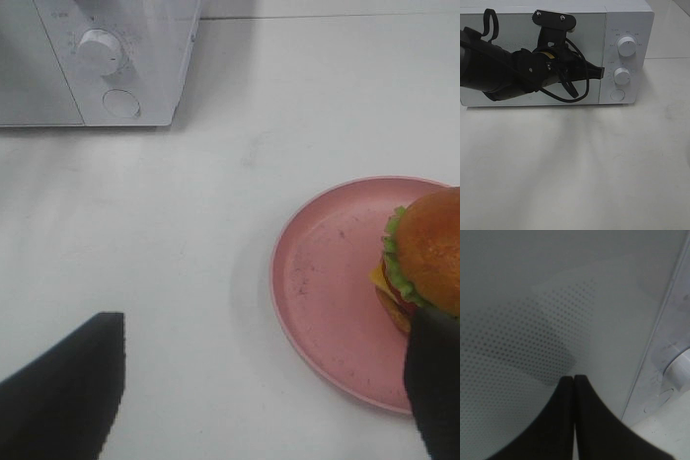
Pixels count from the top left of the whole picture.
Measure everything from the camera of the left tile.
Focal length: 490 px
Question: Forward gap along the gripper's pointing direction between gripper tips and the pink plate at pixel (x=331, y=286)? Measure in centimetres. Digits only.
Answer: 24.7

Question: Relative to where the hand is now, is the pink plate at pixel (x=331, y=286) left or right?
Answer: right

